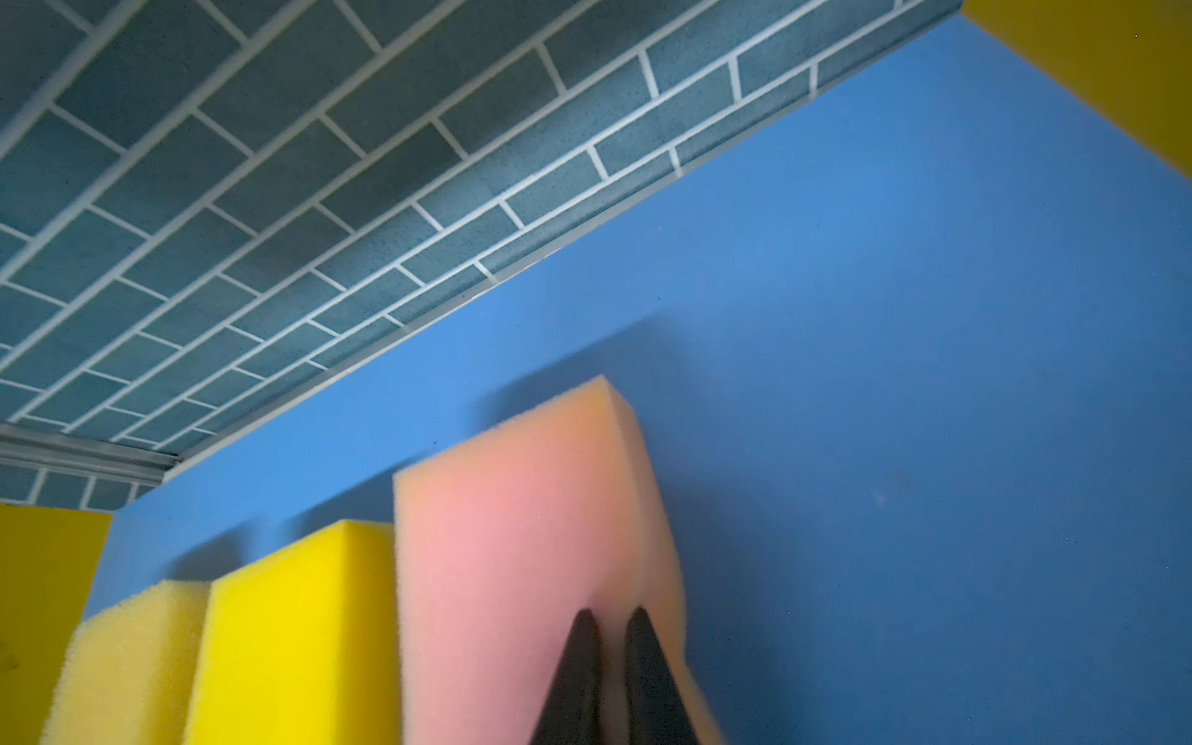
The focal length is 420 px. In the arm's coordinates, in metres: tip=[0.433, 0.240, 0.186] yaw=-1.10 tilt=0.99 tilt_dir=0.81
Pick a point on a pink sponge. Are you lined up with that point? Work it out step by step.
Pink sponge: pixel (516, 548)
Spot straight below the gripper: (644, 624)
Error right in the picture ≈ -0.018 m
Error up in the picture ≈ 0.016 m
Picture right, in the arm's axes = (cos(yaw), sin(yaw)) = (cos(-1.10), sin(-1.10)) = (0.454, -0.891)
Picture up, in the arm's axes = (-sin(yaw), cos(yaw)) = (0.891, 0.454)
Move = error right × picture right + error up × picture up = -0.018 × (0.454, -0.891) + 0.016 × (0.891, 0.454) = (0.006, 0.023) m
Goal = tip + move = (0.433, 0.240) + (0.006, 0.023) = (0.439, 0.263) m
Distance to move = √(0.006² + 0.023²) = 0.024 m
Lined up (within 0.02 m)? 0.024 ≥ 0.02, so no
